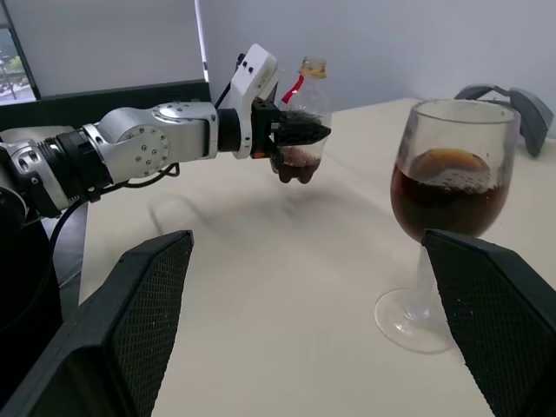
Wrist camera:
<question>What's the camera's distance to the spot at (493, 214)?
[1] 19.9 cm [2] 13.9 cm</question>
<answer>1</answer>
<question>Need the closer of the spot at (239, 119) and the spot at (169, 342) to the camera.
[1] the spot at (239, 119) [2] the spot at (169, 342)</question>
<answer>2</answer>
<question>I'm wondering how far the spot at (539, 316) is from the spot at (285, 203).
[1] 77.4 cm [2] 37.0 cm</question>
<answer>2</answer>
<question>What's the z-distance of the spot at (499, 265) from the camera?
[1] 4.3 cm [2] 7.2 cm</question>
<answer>2</answer>
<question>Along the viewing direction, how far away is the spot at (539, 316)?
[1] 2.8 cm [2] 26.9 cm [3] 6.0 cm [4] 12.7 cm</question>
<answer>3</answer>
